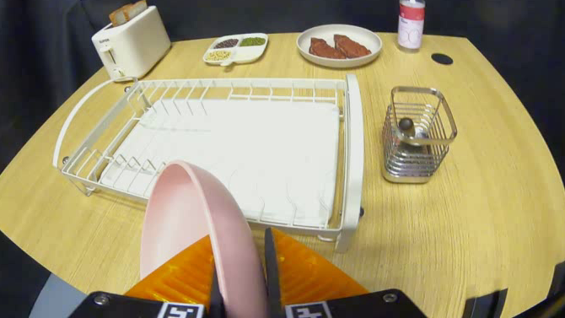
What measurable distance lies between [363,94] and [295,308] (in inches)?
17.24

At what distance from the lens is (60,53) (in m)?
0.741

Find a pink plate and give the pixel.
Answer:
[196,232]

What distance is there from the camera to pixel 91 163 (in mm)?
394

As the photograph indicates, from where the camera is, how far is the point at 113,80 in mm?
600

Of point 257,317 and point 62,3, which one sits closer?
point 257,317

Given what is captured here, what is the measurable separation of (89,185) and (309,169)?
1.045ft

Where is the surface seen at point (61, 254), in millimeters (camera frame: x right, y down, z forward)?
(-307, 179, 285)

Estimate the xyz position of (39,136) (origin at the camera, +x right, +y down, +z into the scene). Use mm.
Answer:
(-612, -38, 501)

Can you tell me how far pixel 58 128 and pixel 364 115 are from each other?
2.216 feet

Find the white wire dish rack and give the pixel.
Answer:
[352,159]

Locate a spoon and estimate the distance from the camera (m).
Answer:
[407, 126], 0.317 m

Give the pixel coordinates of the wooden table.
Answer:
(482, 227)

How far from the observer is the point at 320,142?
385 mm

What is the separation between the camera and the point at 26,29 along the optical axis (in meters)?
0.557

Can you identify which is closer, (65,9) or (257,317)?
(257,317)

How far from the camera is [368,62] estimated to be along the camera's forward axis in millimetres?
529

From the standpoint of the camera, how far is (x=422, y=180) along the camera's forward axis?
12.07 inches

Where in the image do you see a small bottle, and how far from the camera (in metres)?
(411, 16), 0.461 metres

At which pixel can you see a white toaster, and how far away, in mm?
(130, 41), 521 mm

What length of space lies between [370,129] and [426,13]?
508 mm

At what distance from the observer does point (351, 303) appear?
0.252 feet

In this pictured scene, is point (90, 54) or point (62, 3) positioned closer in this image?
point (62, 3)
